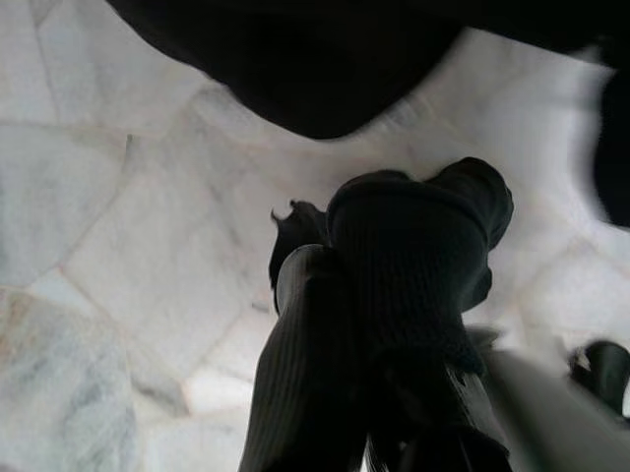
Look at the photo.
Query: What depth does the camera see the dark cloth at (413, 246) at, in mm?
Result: 81
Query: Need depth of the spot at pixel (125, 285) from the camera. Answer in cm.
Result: 69.6
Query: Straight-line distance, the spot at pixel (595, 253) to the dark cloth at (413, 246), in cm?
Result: 60.9
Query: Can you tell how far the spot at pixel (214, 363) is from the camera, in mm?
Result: 668
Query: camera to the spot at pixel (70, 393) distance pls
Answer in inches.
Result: 28.5
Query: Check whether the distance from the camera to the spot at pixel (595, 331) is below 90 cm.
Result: yes
